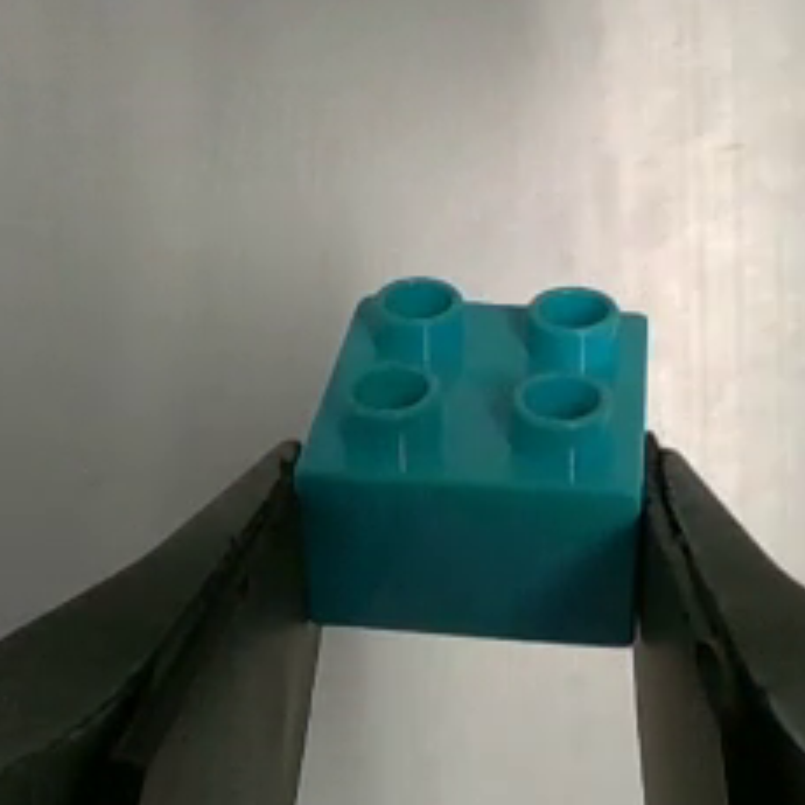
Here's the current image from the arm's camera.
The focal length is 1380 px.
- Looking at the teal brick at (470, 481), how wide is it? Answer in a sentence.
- It's about 3.1 cm across.
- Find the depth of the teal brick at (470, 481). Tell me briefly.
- Around 12.2 cm.
